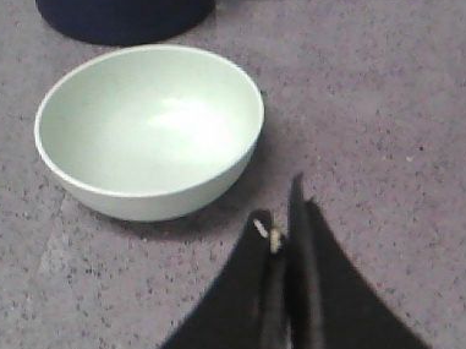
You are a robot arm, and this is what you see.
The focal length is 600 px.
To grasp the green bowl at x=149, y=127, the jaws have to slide left.
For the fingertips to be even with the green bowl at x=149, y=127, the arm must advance 11 inches.
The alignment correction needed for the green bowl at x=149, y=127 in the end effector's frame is 4 inches left and 4 inches down.
